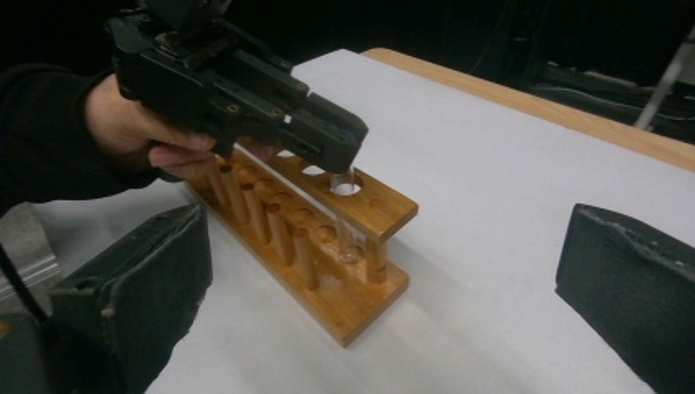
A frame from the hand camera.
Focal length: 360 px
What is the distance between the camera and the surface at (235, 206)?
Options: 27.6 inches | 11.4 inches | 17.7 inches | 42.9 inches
11.4 inches
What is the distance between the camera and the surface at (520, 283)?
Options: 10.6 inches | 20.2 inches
10.6 inches
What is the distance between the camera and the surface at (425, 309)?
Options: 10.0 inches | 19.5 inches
10.0 inches
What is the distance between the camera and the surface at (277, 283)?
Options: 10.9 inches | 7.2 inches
10.9 inches
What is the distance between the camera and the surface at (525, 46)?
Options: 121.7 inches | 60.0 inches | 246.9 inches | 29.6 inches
60.0 inches
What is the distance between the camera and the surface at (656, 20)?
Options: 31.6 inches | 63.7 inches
63.7 inches
